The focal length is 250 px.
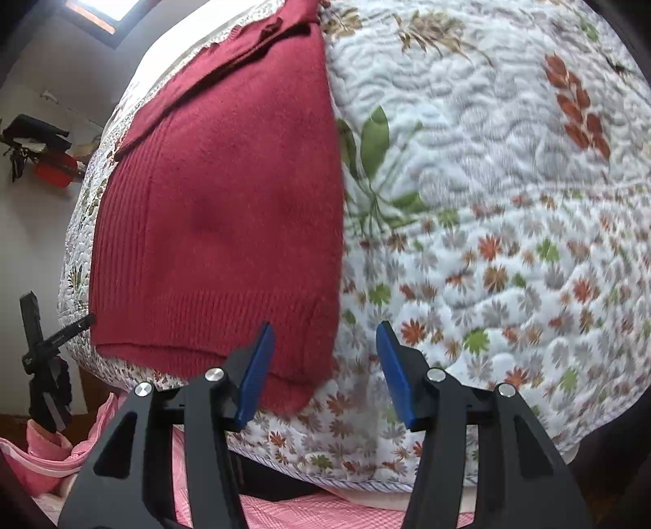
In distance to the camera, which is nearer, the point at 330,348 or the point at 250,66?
the point at 330,348

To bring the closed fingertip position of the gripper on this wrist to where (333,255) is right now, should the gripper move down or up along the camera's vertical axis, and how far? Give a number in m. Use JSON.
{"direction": "up", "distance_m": 0.044}

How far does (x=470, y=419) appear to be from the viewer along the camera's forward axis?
6.0cm

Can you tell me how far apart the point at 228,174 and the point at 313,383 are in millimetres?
178

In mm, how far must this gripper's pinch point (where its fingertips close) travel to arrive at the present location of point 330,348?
7

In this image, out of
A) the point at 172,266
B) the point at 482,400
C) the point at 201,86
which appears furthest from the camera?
the point at 201,86

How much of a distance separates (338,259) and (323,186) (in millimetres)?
48

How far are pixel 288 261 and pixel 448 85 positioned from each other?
173 millimetres

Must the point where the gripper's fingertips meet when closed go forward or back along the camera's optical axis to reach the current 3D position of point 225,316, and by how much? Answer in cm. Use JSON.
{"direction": "forward", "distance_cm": 3.4}

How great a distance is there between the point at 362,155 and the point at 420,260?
79 millimetres

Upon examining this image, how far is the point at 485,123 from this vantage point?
0.117 metres

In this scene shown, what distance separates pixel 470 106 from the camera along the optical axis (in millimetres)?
122

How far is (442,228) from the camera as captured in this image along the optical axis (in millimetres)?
125

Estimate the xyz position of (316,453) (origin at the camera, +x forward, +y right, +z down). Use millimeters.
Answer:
(128, -6, 118)

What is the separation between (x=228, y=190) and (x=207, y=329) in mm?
113

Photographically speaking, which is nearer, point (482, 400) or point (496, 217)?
point (482, 400)

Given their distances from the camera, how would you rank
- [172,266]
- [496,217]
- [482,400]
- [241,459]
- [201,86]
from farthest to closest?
[201,86] → [172,266] → [241,459] → [496,217] → [482,400]

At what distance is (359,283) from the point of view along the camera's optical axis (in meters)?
0.140

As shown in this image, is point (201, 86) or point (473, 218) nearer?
point (473, 218)

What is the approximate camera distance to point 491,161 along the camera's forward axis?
0.115 m

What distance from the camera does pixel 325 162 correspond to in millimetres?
152

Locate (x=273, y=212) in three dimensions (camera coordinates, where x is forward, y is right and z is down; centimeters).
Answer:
(16.8, -3.6, -3.9)

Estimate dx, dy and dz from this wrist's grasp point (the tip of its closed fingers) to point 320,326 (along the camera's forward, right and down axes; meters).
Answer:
(0.003, -0.004, -0.006)

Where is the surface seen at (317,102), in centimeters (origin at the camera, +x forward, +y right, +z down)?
(16.2, -0.6, -12.8)

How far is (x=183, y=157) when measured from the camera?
23.0cm

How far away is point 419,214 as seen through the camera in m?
0.132

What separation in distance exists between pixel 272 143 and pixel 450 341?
18.5 cm
